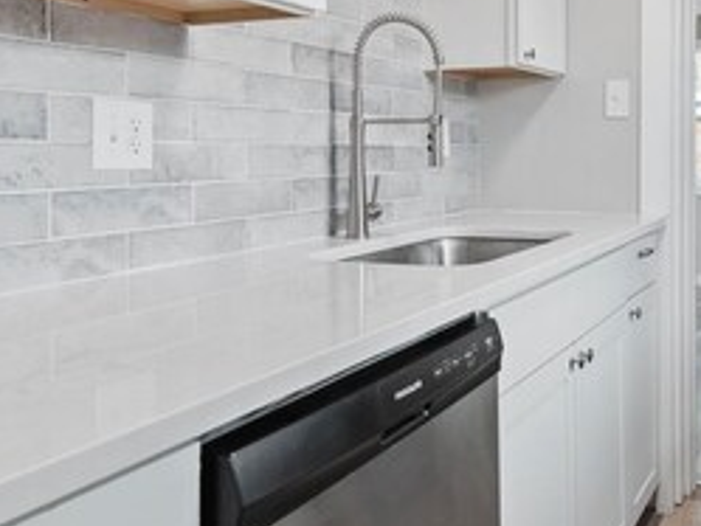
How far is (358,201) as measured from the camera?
1.97m

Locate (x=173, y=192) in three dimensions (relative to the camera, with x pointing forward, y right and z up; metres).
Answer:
(1.62, -0.32, 0.14)

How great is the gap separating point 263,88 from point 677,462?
1.74 meters

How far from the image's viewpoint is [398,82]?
2.26 meters

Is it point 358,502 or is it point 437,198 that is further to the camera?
point 437,198

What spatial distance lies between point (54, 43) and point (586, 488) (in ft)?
4.48

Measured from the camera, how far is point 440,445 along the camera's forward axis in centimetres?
116

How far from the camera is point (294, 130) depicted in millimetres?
1910

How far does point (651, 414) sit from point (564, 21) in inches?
48.7

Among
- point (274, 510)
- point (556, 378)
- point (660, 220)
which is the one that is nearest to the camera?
point (274, 510)

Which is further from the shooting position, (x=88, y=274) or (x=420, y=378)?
(x=88, y=274)

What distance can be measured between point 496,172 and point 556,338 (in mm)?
1216

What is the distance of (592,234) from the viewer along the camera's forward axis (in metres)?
2.00

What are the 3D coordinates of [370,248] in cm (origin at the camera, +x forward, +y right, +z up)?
(188, 5, 4)

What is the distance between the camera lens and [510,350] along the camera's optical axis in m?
1.42

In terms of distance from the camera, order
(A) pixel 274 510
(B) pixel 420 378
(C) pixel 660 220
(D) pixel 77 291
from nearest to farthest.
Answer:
(A) pixel 274 510, (B) pixel 420 378, (D) pixel 77 291, (C) pixel 660 220

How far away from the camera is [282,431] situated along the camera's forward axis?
87cm

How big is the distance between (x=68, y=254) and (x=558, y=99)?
1701mm

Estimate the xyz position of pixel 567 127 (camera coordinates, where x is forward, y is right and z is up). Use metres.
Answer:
(2.61, 0.70, 0.43)

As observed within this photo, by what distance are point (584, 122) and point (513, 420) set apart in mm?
1415

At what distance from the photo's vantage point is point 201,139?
5.48 ft

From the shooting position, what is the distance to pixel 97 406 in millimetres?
779
